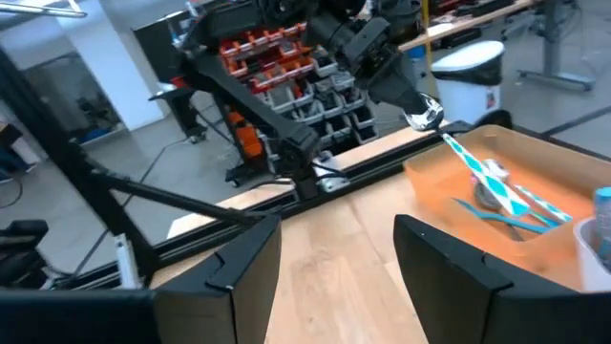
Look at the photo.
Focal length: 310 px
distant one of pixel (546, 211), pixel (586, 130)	pixel (586, 130)
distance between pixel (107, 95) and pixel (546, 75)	18.5 feet
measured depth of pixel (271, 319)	1.4 feet
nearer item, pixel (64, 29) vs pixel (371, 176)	pixel (371, 176)
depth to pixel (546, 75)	8.6 feet
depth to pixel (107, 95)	15.7 feet
